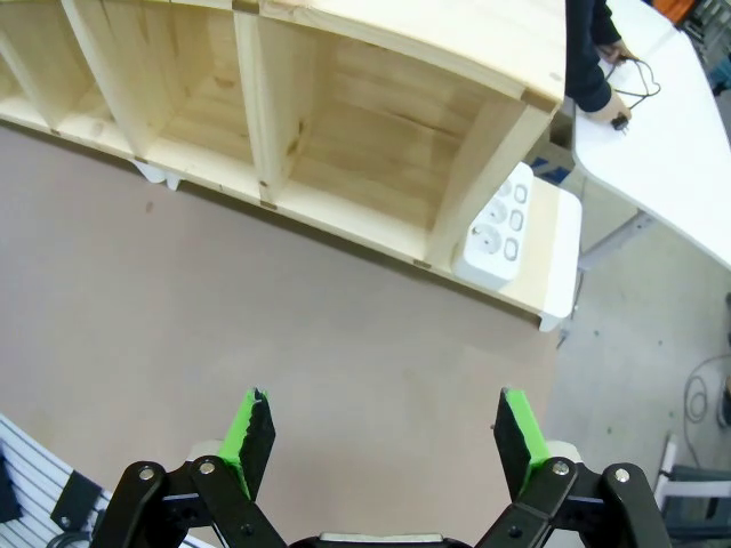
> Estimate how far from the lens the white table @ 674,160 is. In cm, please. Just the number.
74
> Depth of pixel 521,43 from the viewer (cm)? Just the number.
22
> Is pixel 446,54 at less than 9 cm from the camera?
no
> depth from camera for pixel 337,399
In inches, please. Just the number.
18
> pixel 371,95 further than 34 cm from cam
yes
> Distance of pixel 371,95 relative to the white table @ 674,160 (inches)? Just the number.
29
